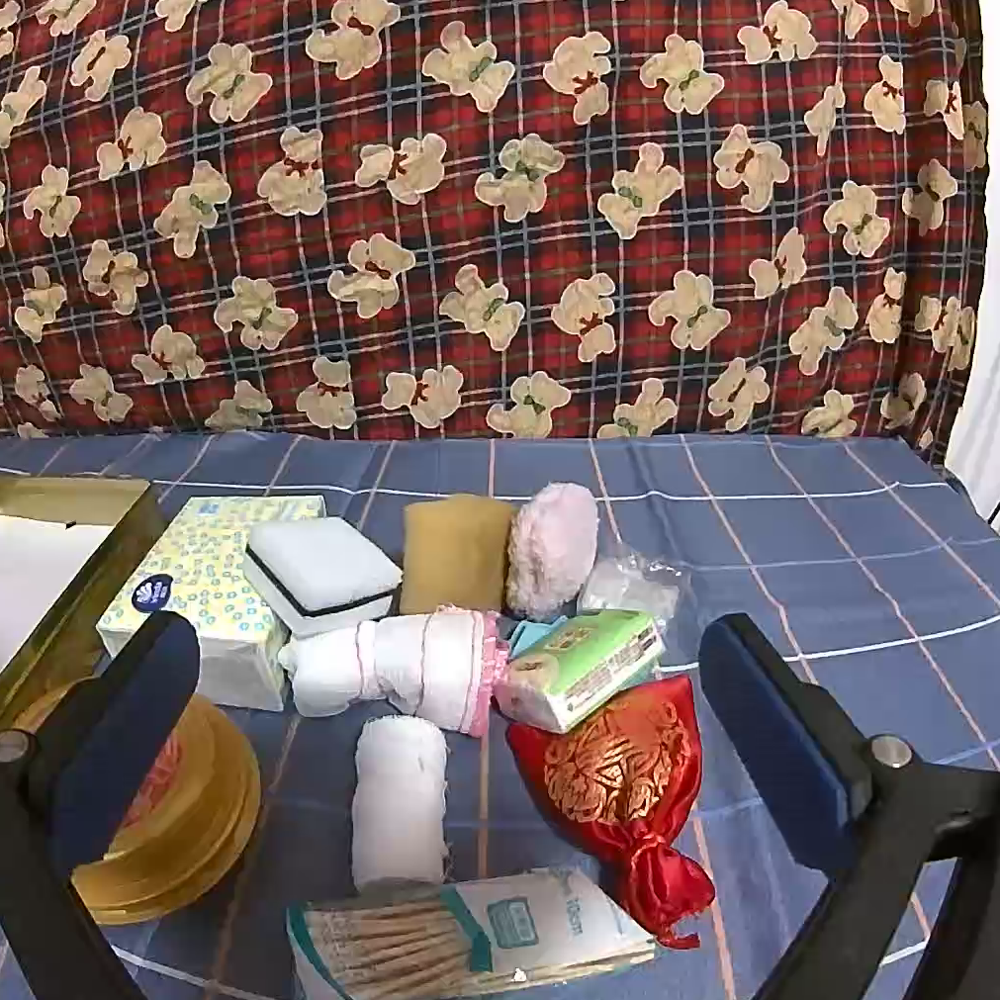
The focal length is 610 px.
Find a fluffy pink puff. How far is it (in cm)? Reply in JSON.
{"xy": [558, 526], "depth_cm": 29.9}
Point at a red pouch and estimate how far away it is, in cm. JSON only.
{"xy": [618, 784], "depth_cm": 19.5}
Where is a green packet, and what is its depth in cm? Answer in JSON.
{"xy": [590, 656], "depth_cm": 24.1}
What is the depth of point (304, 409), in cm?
55.8
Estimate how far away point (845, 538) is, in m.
0.376
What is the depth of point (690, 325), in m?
0.502
